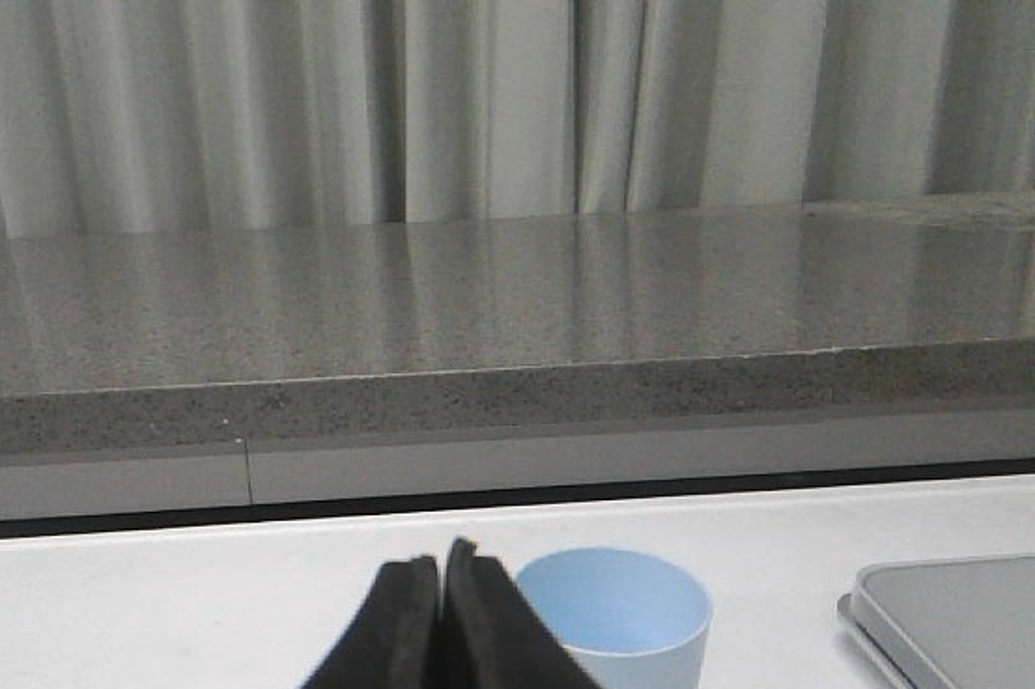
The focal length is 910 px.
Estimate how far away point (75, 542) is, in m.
0.580
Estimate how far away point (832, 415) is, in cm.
59.8
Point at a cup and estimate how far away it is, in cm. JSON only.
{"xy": [630, 615], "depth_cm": 37.9}
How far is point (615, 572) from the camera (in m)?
0.379
